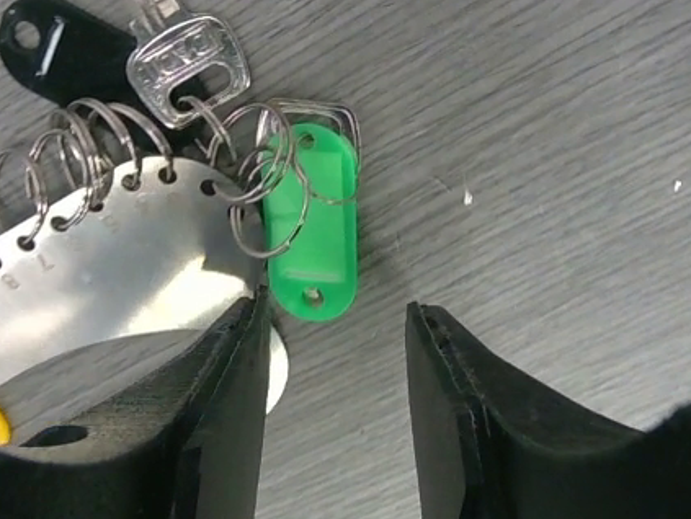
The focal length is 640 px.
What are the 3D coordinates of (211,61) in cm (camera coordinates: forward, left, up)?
(14.2, 3.0, 4.4)

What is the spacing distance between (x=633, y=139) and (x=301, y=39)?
7.9cm

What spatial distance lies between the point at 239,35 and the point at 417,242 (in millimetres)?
63

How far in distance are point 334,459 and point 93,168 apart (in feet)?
0.332

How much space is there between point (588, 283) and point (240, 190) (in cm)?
8.9

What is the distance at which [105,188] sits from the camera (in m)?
0.148

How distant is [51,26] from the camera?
0.139m

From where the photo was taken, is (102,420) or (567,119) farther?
(567,119)

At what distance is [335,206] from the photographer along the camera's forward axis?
146 millimetres

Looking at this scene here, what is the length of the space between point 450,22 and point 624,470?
11.6cm

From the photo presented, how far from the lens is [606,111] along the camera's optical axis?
0.469 feet

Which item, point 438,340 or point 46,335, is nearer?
point 438,340

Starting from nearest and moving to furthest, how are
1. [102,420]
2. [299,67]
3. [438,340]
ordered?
[102,420] → [438,340] → [299,67]

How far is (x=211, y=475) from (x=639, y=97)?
0.120m

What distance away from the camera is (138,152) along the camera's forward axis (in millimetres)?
144

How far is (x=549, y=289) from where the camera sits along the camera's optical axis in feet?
0.527

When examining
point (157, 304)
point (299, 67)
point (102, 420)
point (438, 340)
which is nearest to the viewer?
point (102, 420)

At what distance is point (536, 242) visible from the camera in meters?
0.156

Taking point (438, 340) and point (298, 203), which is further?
point (298, 203)

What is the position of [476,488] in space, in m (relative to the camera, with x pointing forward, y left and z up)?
(0.080, -0.016, -0.028)

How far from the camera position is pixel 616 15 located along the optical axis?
135 millimetres

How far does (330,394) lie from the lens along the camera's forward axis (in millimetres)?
175

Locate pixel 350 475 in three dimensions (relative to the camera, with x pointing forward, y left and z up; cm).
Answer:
(18.5, -0.1, -6.2)
